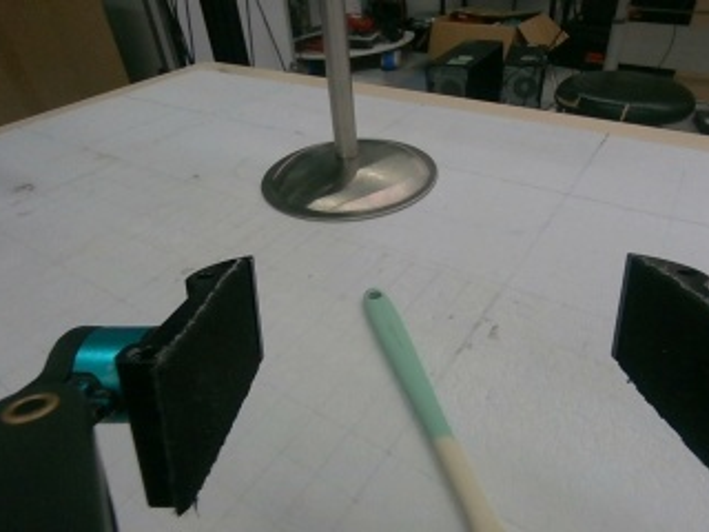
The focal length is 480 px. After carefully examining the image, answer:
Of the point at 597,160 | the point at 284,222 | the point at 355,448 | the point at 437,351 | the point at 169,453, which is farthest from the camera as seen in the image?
the point at 597,160

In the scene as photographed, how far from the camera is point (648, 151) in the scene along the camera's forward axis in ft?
1.320

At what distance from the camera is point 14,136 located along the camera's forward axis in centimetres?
56.8

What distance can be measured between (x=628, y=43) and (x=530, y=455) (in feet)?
6.828

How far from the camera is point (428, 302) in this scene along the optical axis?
0.276 m

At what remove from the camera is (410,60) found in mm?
3169

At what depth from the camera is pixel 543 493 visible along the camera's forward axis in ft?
0.600

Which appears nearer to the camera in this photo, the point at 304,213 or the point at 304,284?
the point at 304,284

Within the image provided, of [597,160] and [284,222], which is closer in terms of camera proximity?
[284,222]

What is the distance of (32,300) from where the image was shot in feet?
1.031

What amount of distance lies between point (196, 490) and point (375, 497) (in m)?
0.133

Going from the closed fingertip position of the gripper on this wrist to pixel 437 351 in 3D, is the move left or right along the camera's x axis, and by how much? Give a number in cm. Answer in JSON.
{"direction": "right", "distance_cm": 2.7}

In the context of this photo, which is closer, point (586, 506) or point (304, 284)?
point (586, 506)

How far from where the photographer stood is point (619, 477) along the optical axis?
0.604ft

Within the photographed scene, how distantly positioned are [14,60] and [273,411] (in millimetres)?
1982

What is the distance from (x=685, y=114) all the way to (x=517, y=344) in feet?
3.575

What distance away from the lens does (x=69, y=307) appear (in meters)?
0.306

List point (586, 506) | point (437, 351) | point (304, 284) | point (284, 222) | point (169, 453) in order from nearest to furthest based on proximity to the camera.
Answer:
1. point (169, 453)
2. point (586, 506)
3. point (437, 351)
4. point (304, 284)
5. point (284, 222)

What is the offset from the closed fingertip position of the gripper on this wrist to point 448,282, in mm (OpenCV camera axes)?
(41, 4, 177)

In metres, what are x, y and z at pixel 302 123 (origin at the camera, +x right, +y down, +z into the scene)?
(-0.055, -0.155, 0.525)

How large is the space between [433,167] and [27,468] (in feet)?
1.254

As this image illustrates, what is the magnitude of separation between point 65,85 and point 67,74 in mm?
41

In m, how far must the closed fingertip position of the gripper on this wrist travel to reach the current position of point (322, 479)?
0.122

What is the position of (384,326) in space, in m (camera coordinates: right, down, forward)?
(0.017, 0.033, 0.260)

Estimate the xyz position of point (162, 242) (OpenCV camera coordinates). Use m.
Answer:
(-0.137, -0.017, 0.355)

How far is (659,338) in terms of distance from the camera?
0.084 meters

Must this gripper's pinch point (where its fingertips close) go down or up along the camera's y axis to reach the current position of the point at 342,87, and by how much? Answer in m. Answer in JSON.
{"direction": "up", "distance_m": 0.140}
